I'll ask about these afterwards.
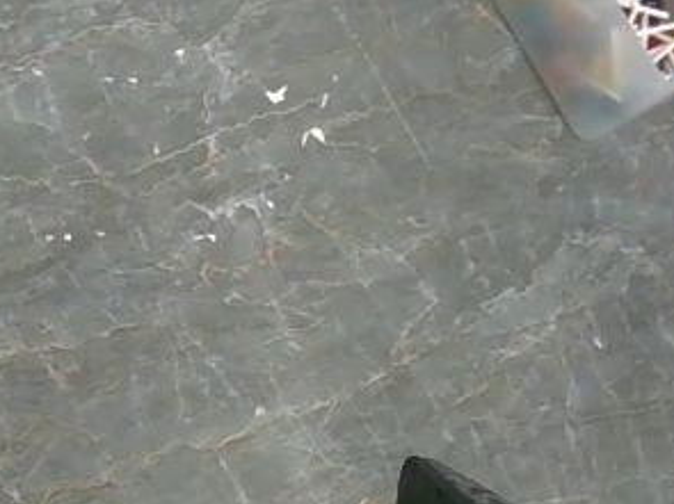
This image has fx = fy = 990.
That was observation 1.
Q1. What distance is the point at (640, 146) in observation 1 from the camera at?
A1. Roughly 527 mm.

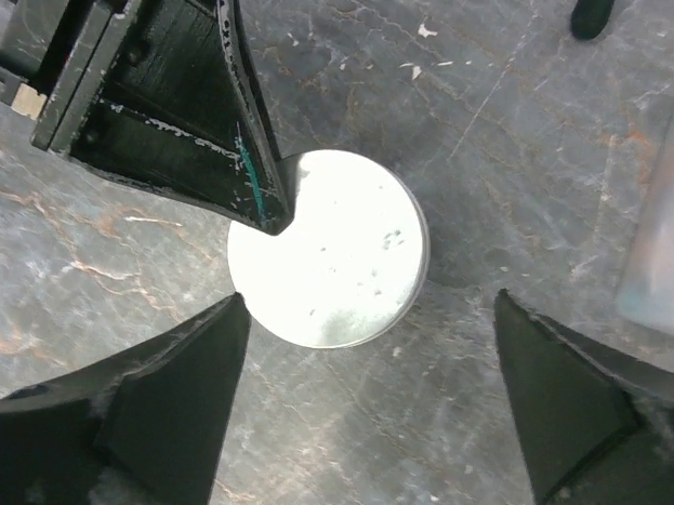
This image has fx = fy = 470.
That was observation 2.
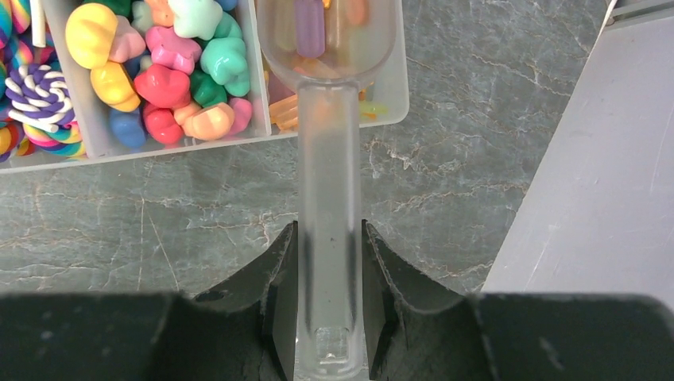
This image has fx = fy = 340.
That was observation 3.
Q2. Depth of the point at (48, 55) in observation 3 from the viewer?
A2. That's 145 mm.

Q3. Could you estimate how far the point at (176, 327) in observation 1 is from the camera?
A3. Depth: 391 mm.

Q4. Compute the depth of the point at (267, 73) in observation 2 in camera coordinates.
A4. Around 274 mm.

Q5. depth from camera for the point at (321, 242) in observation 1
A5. Somewhere near 433 mm.

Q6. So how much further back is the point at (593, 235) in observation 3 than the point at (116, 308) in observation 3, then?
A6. Depth difference is 256 mm.

